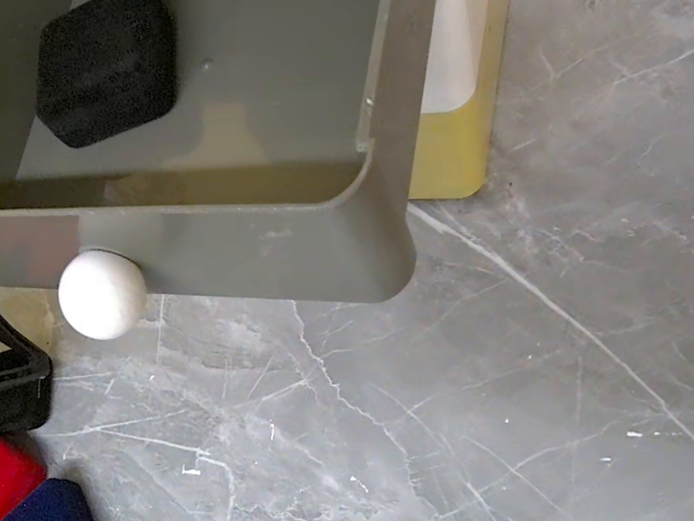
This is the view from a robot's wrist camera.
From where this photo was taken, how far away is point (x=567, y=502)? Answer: around 11.4 inches
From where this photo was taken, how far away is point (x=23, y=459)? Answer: around 14.1 inches
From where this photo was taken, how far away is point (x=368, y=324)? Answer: around 14.1 inches
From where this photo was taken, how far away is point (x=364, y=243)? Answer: around 6.7 inches
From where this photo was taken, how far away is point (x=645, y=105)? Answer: around 14.9 inches
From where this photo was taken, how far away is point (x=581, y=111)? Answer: around 15.2 inches
